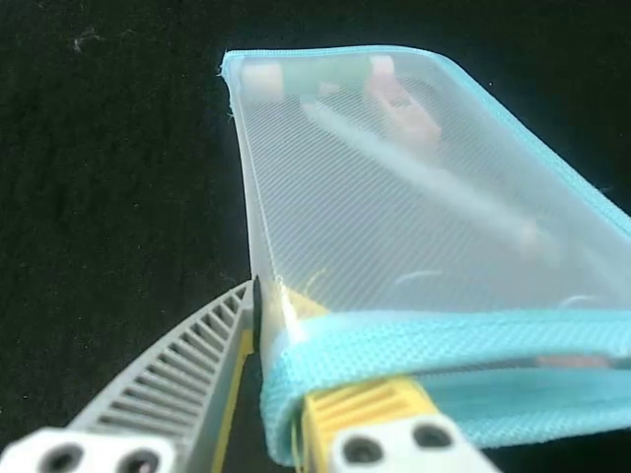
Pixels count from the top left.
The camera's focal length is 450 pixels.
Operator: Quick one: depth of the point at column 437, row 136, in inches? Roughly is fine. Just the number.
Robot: 9
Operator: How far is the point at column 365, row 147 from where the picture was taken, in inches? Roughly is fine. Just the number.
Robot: 9
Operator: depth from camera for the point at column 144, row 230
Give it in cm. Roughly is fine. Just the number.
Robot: 25
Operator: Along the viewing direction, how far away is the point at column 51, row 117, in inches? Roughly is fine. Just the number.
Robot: 10
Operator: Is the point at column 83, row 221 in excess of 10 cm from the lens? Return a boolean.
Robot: True
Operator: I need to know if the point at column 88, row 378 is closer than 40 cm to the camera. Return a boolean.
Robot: True
